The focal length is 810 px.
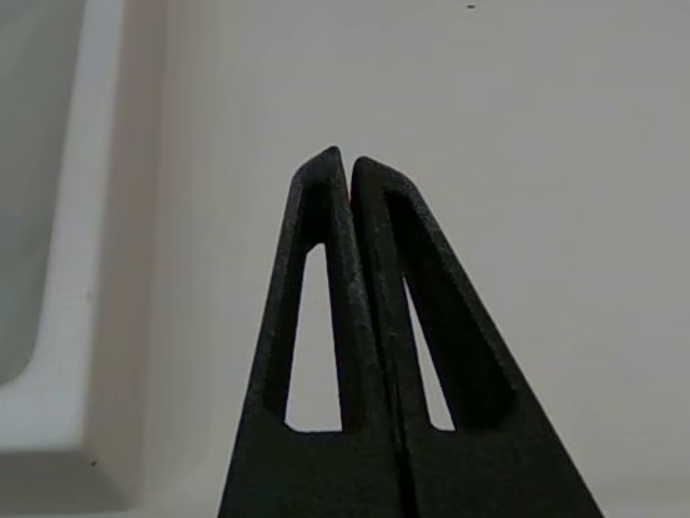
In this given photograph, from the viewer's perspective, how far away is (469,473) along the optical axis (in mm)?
78

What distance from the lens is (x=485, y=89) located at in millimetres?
327

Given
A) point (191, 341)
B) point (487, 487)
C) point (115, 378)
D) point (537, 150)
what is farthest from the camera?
point (537, 150)

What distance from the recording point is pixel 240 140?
0.316 meters

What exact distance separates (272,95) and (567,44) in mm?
126

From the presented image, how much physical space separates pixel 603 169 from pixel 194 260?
159 millimetres

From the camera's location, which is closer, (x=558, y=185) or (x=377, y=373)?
(x=377, y=373)

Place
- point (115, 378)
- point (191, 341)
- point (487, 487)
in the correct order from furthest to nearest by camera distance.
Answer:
point (191, 341) → point (115, 378) → point (487, 487)

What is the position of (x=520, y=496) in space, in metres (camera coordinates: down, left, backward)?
(0.022, -0.016, -0.076)

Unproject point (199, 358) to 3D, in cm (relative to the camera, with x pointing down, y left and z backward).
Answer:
(3.4, 5.1, -27.5)

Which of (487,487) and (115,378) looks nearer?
(487,487)

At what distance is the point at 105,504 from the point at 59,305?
0.212ft

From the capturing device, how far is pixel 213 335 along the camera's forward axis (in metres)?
0.278

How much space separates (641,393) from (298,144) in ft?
0.501

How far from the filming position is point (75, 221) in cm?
24.2

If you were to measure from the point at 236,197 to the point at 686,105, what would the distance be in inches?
7.21

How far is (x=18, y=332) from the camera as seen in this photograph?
11.53 inches

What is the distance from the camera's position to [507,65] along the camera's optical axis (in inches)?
13.12

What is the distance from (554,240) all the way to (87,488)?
0.180 meters

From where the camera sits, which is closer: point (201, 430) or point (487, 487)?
point (487, 487)

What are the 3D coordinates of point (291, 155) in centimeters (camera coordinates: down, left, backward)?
(-4.1, 2.2, -31.2)

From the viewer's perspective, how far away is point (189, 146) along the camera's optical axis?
31.4 centimetres

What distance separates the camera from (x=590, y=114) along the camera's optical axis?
12.68 inches
